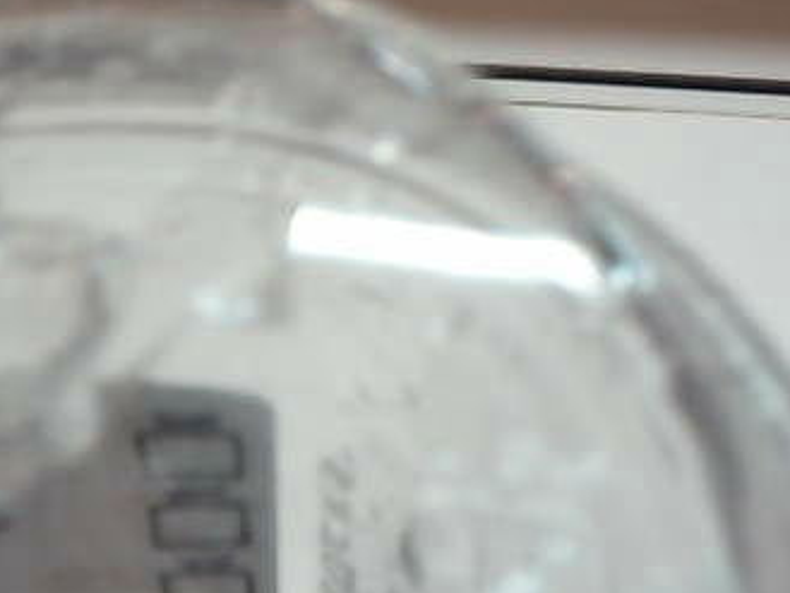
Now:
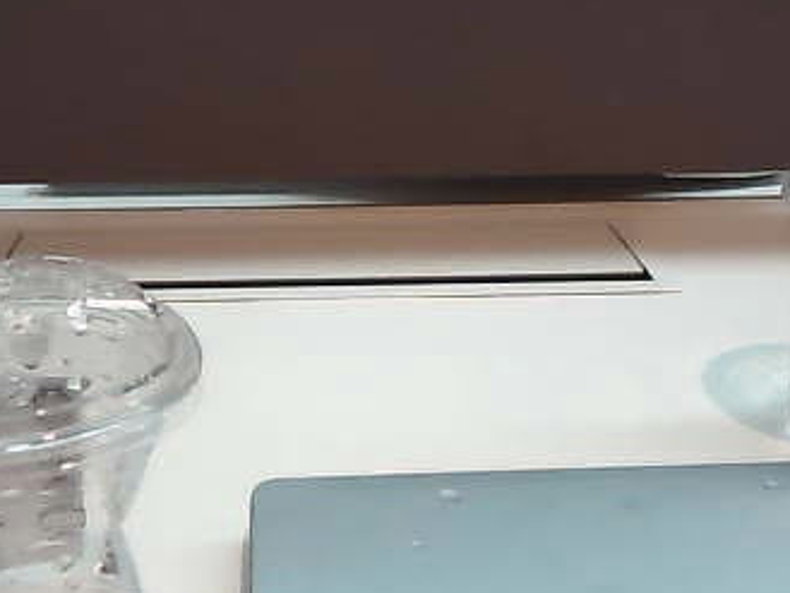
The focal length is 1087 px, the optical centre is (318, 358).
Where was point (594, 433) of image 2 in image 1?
out of view
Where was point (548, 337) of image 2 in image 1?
out of view
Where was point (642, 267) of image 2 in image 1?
out of view
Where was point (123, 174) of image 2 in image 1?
out of view
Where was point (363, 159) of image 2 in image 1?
out of view
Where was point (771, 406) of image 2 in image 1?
out of view
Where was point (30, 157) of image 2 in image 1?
out of view
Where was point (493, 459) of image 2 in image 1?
out of view
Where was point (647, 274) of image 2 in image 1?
out of view
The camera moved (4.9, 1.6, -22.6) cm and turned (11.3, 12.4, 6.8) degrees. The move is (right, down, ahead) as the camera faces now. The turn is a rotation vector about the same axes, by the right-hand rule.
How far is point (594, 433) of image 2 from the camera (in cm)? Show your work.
In image 1: out of view, so can't triangulate
Estimated depth ≈ 46.9 cm
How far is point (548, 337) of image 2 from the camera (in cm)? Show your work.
In image 1: out of view, so can't triangulate
Estimated depth ≈ 55.3 cm
